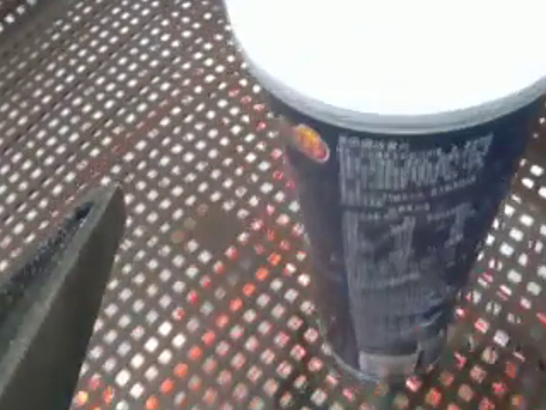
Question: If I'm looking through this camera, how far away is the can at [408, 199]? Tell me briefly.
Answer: Approximately 0.129m.

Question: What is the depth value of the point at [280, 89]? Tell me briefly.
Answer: Estimated at 0.117m.

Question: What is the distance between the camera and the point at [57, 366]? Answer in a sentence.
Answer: The camera is 0.095m from the point at [57, 366].

